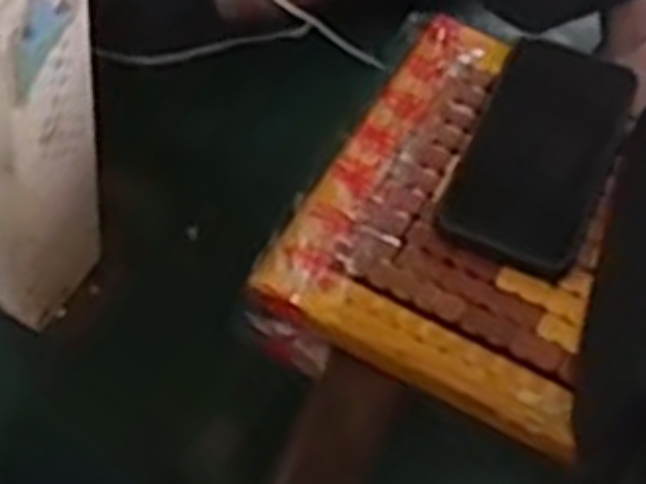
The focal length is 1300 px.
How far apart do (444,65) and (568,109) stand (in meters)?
0.080

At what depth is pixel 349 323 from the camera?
2.297ft

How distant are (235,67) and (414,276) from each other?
2.144 ft

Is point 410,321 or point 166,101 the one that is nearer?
point 410,321

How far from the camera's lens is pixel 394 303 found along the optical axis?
27.79 inches

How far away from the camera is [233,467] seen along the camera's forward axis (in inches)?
49.29

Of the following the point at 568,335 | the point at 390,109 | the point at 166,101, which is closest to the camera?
the point at 568,335

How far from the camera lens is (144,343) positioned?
125.8cm

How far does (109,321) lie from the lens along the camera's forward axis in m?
1.249

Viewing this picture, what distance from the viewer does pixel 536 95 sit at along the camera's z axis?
31.96 inches

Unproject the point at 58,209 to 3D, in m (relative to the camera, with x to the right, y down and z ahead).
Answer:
(-0.214, -0.026, 1.035)

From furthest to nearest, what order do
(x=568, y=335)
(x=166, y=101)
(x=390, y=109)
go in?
(x=166, y=101) → (x=390, y=109) → (x=568, y=335)

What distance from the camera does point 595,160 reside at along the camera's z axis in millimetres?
819

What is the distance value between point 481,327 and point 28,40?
376mm

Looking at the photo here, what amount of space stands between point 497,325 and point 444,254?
0.051m

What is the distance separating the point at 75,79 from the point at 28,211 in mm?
115

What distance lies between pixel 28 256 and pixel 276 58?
1.215 ft

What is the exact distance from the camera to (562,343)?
0.697 metres

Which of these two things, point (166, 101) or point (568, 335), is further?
point (166, 101)

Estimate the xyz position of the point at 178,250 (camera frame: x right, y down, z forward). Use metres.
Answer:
(-0.145, 0.009, 1.294)

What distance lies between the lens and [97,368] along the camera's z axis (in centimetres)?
123.3

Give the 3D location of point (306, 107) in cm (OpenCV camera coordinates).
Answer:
(-1.8, -13.8, 132.4)
